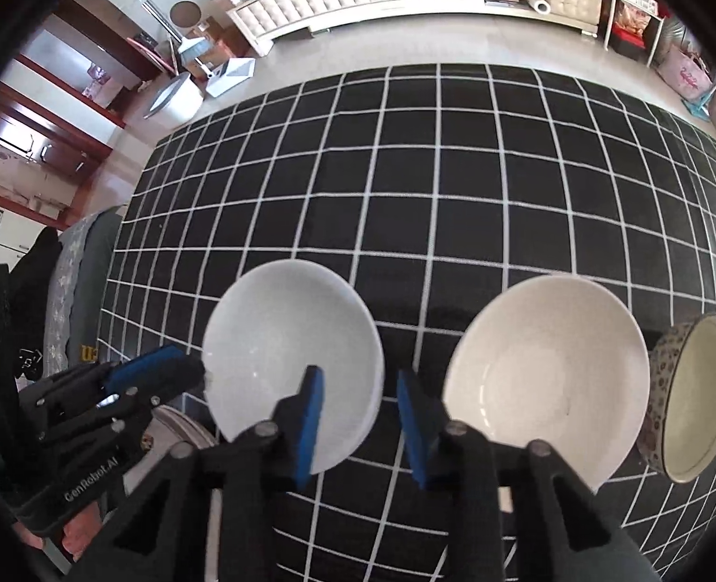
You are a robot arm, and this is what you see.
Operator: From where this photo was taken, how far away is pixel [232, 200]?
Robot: Approximately 9.7 inches
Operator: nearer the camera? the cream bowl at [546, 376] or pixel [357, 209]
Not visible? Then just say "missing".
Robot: The cream bowl at [546, 376]
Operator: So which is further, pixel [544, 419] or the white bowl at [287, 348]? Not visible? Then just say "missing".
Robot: The white bowl at [287, 348]
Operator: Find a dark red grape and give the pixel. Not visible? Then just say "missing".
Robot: missing
